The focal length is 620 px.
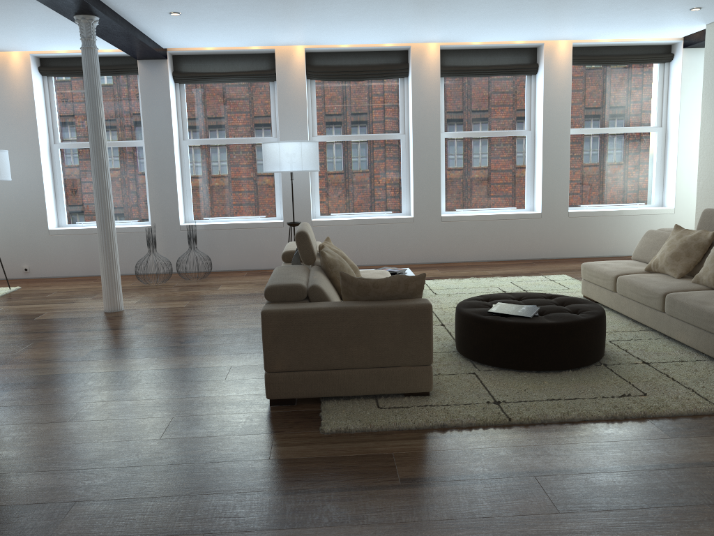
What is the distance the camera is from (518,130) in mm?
9023

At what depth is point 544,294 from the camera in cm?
487

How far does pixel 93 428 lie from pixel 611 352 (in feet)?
11.3

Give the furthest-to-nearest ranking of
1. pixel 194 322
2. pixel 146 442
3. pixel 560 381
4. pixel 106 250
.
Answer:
pixel 106 250 > pixel 194 322 > pixel 560 381 > pixel 146 442

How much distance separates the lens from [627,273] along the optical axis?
5531 mm

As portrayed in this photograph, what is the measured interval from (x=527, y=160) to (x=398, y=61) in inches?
92.9

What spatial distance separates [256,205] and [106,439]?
19.6 feet

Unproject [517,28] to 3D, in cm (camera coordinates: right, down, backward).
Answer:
(195, -290, -749)

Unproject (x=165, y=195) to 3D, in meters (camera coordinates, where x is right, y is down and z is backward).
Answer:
(-2.64, -1.00, -8.54)

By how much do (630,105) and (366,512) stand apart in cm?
837

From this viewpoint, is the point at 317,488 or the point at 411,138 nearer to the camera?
the point at 317,488

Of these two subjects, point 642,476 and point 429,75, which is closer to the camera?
point 642,476

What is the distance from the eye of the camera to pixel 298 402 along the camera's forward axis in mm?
3717

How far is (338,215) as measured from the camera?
9.05 meters

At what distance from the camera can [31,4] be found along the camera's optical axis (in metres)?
5.84

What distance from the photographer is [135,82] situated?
8642mm

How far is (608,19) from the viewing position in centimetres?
716

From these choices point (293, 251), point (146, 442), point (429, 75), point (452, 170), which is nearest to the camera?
point (146, 442)

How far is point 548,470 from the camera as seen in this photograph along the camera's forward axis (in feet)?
9.18

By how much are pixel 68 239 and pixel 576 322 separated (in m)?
7.11

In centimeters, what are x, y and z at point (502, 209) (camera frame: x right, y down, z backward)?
(214, -87, -911)

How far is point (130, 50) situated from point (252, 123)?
6.14ft

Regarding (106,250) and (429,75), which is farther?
(429,75)
